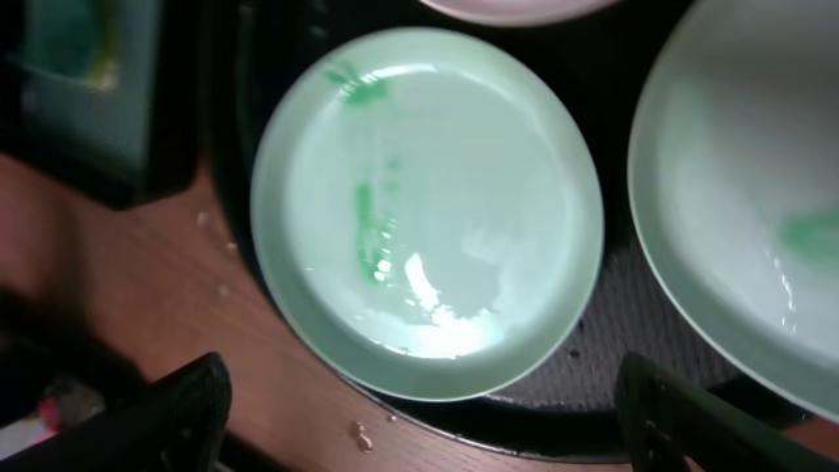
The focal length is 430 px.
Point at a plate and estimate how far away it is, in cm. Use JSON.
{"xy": [426, 207], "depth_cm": 22.8}
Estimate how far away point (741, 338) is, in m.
0.176
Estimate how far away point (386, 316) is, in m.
0.249
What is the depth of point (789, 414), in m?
0.176
